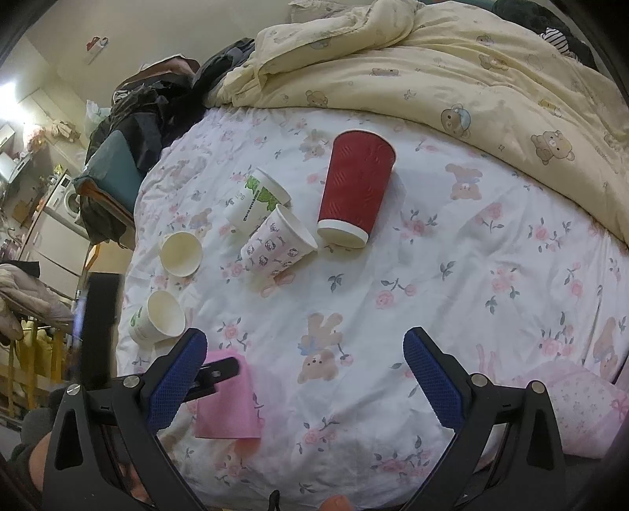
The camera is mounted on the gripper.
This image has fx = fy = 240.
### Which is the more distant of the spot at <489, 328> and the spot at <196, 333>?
The spot at <489, 328>

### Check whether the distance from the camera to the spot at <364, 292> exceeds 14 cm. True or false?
True

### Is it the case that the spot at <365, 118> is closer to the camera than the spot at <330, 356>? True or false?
False

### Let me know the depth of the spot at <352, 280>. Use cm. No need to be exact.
Around 27 cm

